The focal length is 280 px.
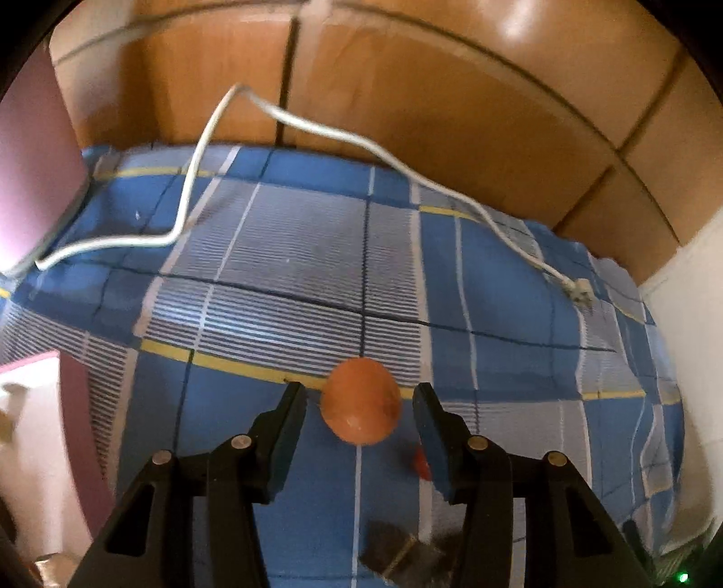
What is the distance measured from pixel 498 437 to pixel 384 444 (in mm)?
82

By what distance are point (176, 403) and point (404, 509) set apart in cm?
13.4

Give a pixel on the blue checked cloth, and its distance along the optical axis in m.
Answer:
[289,253], 0.178 m

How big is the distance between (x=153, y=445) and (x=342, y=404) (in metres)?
0.103

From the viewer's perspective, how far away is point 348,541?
0.107 metres

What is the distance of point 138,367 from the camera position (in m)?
0.115

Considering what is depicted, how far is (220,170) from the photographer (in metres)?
0.199

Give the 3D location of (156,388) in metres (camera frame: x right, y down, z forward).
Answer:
(-0.108, 0.039, 0.115)

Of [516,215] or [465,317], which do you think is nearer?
[465,317]

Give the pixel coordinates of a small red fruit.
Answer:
[421,464]

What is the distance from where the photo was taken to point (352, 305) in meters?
0.173

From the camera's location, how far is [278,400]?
5.29 inches

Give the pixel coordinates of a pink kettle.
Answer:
[32,181]

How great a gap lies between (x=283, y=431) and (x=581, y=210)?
44.2 centimetres

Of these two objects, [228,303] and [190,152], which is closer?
[228,303]

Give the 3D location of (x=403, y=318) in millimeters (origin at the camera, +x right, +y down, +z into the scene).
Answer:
(29, 2, 179)

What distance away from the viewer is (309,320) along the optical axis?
6.31 inches

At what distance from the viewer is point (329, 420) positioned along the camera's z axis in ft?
0.398

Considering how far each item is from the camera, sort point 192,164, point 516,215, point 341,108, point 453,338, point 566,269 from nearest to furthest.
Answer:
1. point 192,164
2. point 453,338
3. point 341,108
4. point 566,269
5. point 516,215

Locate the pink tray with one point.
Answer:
[32, 430]

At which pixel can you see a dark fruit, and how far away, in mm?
[398,550], 109 mm

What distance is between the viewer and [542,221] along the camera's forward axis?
0.315 m

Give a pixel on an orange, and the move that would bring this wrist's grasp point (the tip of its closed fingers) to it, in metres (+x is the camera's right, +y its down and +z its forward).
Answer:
[362,407], offset (0.002, 0.004, -0.018)
